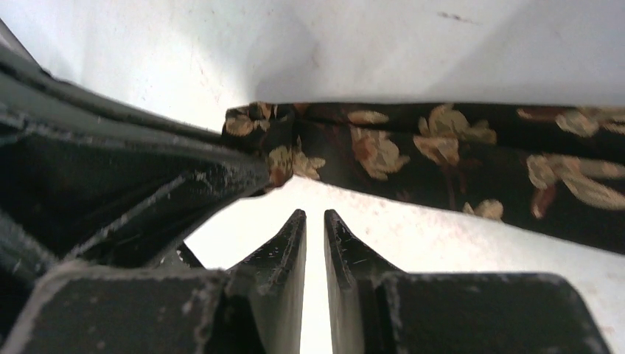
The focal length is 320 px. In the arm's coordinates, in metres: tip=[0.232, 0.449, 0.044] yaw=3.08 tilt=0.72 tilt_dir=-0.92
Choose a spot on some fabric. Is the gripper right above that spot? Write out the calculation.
Fabric: pixel (517, 165)
Where the gripper would land: (347, 188)
Gap right in the image ~ 0.077 m
Gap up in the image ~ 0.030 m
Image right, in the arm's axes = (cos(yaw), sin(yaw)) = (cos(3.08), sin(3.08)) = (-0.998, 0.062)
Image up, in the arm's axes = (-sin(yaw), cos(yaw)) = (-0.062, -0.998)
Move = gap right * image right + gap up * image up = 0.077 * (-0.998, 0.062) + 0.030 * (-0.062, -0.998) = (-0.079, -0.025) m
New position = tip + move = (0.232, 0.449) + (-0.079, -0.025) = (0.153, 0.424) m
Distance to move = sqrt((-0.079)**2 + (-0.025)**2) = 0.083 m
Lined up (within 0.02 m)? 0.083 >= 0.02, so no
